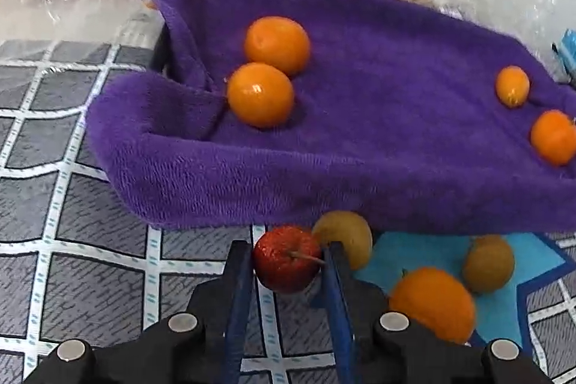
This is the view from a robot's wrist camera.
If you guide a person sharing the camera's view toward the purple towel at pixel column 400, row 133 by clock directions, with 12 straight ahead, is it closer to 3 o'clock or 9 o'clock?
3 o'clock
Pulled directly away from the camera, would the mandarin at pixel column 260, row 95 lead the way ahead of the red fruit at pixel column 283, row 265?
yes
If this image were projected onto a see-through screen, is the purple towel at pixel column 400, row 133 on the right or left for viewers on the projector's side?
right
